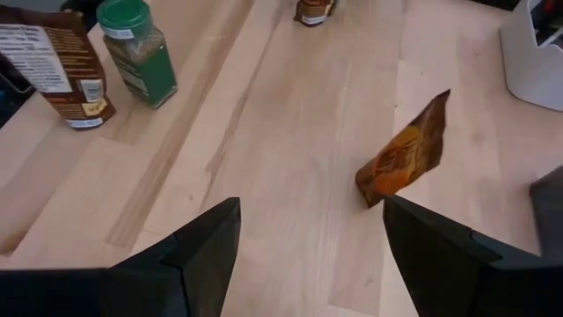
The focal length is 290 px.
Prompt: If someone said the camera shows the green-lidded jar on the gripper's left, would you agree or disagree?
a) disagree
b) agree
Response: b

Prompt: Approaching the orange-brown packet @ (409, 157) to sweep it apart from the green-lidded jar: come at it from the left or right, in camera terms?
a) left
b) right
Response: a

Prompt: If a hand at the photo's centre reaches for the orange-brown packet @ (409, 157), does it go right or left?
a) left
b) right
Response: b

